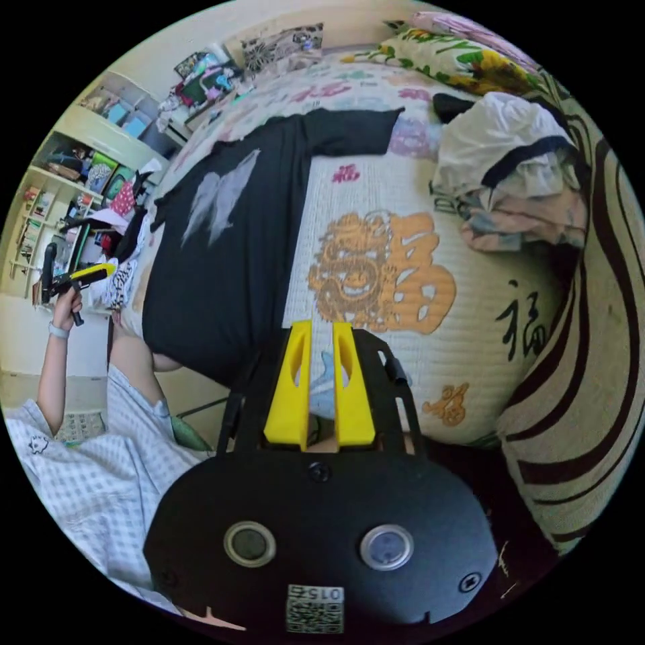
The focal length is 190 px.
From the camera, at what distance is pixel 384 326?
0.20m

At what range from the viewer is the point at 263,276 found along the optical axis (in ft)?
0.84

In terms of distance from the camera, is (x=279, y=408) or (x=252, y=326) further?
(x=252, y=326)

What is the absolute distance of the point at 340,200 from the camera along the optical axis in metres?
0.23

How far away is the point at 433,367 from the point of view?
180mm

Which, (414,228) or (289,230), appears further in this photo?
(289,230)

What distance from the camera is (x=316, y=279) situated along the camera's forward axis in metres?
0.23

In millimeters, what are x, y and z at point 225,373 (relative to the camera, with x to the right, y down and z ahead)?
(-160, 77, 290)

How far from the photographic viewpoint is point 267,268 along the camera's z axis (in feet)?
0.84

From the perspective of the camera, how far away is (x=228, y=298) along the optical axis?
0.28 metres

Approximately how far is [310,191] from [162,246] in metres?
0.43

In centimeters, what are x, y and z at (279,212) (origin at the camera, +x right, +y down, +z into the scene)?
(-6.4, -17.8, 26.0)

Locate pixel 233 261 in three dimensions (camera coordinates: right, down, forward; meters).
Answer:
(-0.142, -0.108, 0.279)

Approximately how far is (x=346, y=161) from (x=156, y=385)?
61.9cm

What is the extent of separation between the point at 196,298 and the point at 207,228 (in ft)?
0.49

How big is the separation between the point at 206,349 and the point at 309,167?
359 mm

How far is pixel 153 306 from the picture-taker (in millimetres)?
365

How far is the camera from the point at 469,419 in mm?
162

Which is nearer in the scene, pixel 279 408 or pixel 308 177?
pixel 279 408

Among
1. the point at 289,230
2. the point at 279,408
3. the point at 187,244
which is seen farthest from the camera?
the point at 187,244

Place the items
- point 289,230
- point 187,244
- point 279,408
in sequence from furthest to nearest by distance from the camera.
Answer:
point 187,244 → point 289,230 → point 279,408

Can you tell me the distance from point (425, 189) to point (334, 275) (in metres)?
0.18

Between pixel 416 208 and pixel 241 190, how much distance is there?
31.6 centimetres
